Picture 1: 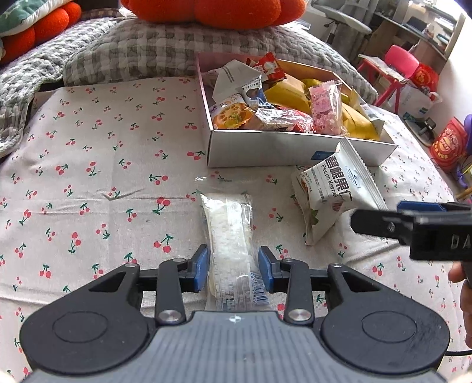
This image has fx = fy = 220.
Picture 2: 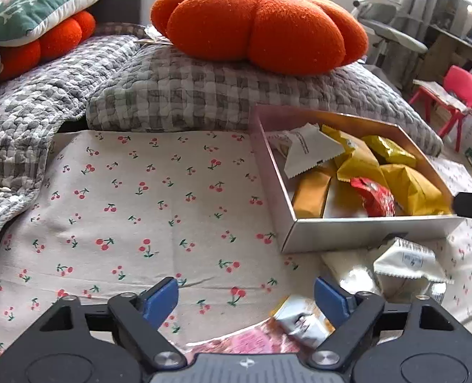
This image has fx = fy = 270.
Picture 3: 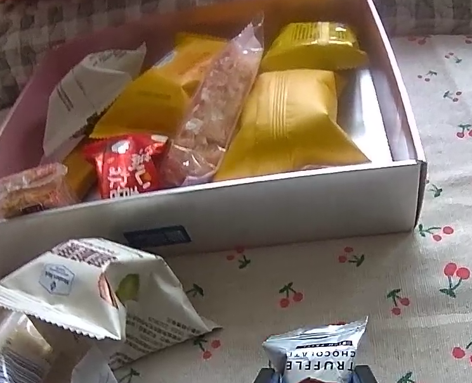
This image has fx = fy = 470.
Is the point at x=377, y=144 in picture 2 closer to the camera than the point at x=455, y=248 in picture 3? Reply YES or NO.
NO
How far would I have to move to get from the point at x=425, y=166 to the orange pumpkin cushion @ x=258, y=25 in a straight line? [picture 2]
About 302 millimetres
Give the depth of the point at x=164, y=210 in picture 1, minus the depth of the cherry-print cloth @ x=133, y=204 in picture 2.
-80 millimetres
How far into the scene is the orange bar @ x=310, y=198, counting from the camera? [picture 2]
About 270 millimetres
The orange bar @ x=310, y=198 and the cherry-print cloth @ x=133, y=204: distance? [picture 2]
About 183 millimetres
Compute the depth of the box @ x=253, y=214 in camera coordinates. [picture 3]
About 213 millimetres
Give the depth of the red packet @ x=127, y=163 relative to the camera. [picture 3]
About 241 millimetres
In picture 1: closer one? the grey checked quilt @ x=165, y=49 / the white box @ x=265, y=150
The white box
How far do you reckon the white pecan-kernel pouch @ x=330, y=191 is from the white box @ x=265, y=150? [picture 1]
About 73 millimetres
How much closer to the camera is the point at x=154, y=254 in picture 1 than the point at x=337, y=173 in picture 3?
34 millimetres
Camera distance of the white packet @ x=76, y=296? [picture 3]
About 170 millimetres
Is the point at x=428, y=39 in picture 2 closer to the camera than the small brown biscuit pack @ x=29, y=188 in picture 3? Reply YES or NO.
NO
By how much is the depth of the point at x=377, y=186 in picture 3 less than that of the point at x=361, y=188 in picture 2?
57 millimetres
